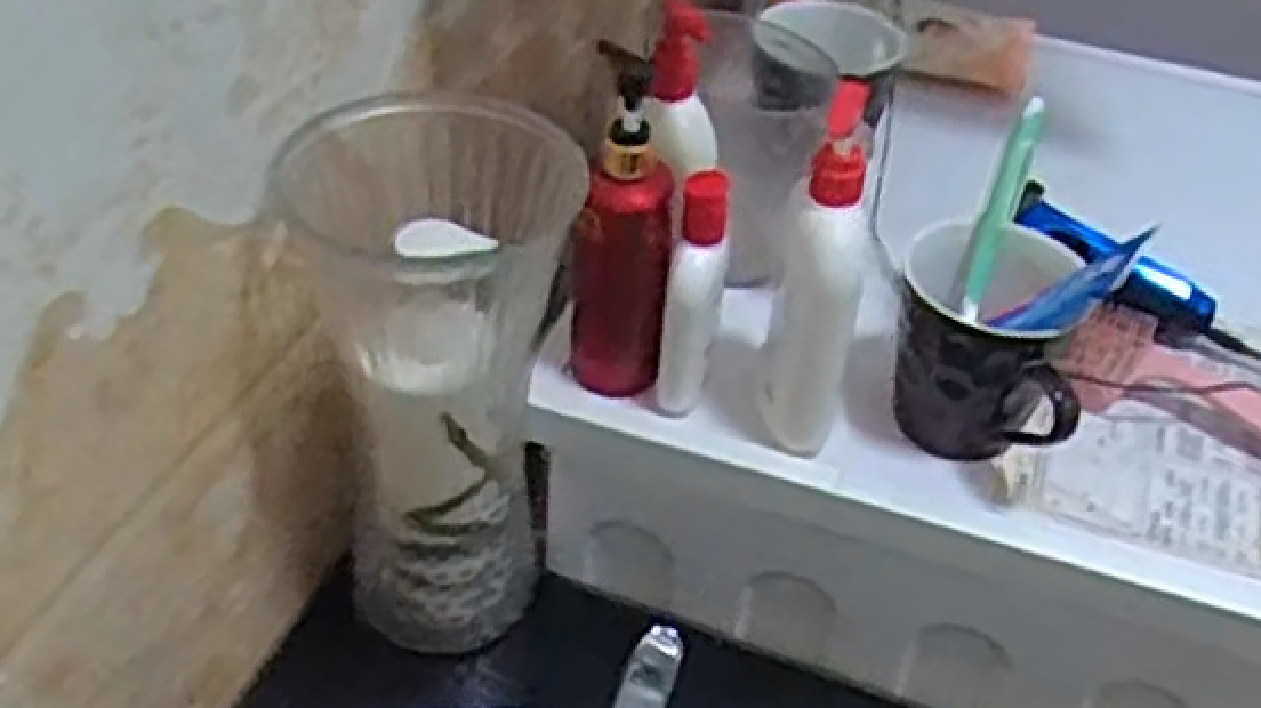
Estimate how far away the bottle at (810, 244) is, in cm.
68.9
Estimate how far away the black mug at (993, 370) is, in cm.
72.4
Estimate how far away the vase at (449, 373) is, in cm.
70.9
